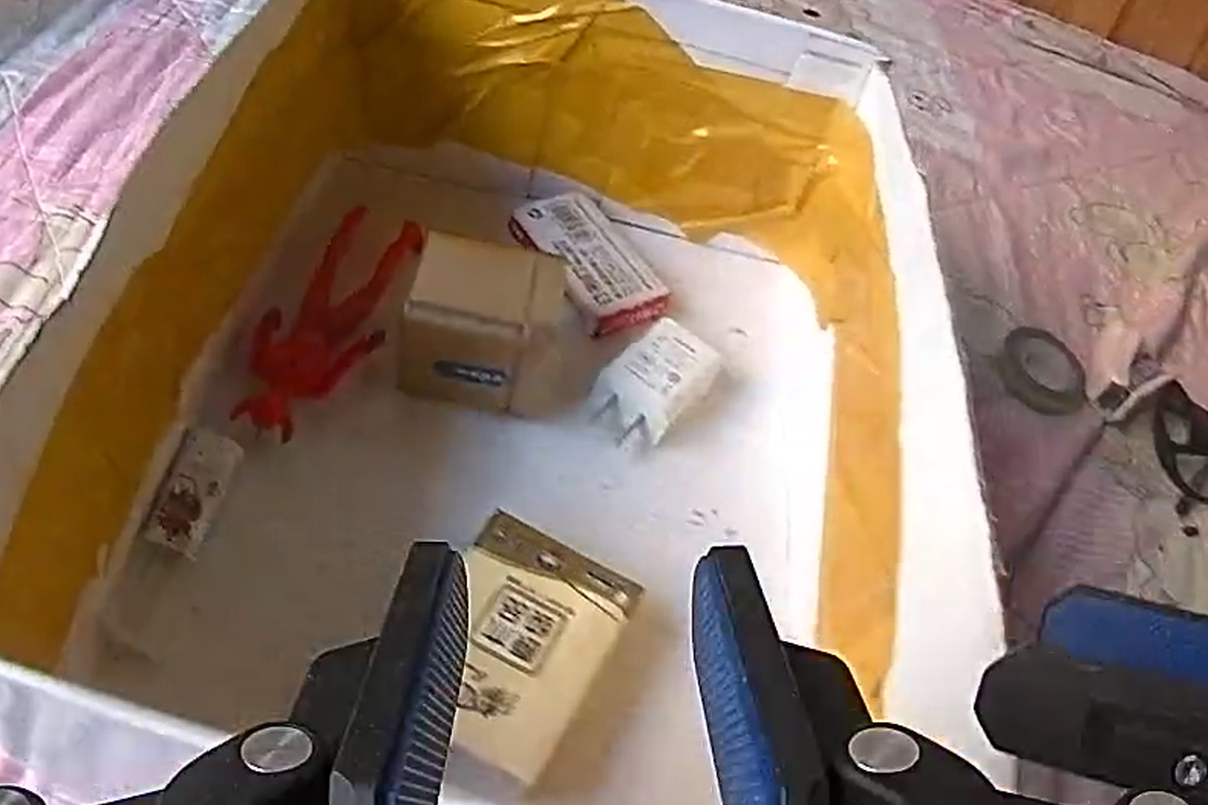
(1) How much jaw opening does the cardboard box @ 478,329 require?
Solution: Looks like 5.2 centimetres.
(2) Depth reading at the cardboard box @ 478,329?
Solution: Estimated at 31.7 centimetres.
